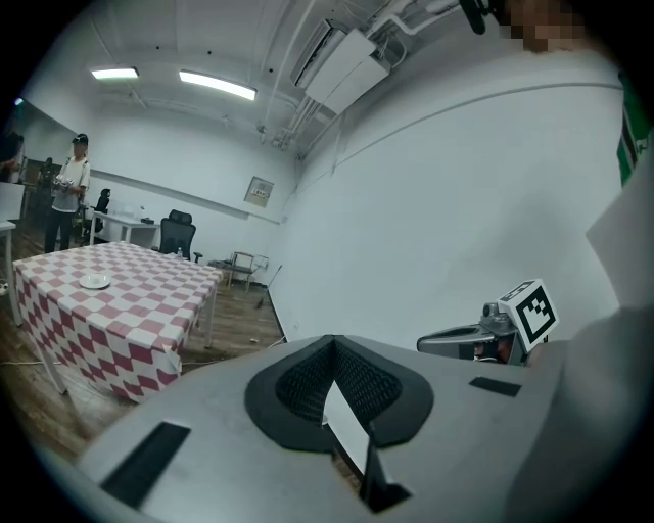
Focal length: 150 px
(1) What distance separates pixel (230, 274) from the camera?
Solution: 8.4 feet.
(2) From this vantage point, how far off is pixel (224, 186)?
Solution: 8.2 feet.
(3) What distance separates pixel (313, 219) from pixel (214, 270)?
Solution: 3.8 feet.
